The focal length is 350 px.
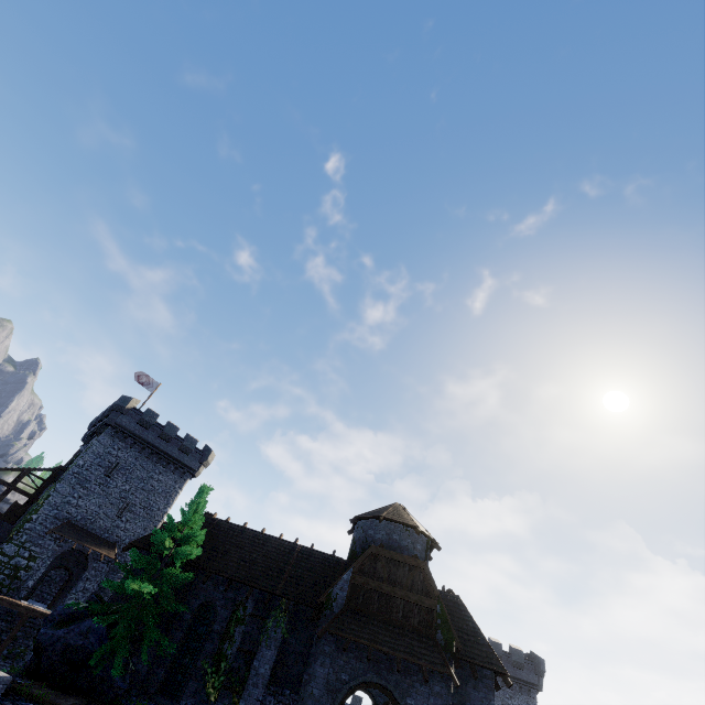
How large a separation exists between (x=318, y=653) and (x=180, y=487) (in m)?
27.5

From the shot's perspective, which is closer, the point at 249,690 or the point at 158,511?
the point at 249,690

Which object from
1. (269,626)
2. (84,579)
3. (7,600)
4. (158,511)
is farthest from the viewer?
(158,511)

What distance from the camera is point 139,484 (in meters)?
35.3

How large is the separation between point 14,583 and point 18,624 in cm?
371

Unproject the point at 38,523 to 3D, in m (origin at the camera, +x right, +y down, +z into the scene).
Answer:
(-26.08, 14.21, 29.23)

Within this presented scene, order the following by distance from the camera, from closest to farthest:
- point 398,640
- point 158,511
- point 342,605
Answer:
point 398,640 → point 342,605 → point 158,511

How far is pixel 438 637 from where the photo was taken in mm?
16734

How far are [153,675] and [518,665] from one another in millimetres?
44426

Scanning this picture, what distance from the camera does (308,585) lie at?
20594 millimetres

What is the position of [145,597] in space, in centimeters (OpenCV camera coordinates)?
(-996, 1182, 1700)

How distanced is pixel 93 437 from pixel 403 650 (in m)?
38.0

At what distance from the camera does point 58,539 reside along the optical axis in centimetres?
2981

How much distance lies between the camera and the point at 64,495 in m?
31.0

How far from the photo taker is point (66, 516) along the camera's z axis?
101 feet

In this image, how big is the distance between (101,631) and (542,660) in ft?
165

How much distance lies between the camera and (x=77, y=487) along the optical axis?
3181 centimetres

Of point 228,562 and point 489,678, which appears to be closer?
point 489,678

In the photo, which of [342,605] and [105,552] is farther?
[105,552]

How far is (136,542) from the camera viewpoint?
69.7 feet

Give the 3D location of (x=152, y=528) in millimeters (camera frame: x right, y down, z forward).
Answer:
(-19745, 17352, 34812)

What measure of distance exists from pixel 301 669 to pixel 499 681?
3887 cm

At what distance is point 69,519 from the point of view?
101 feet
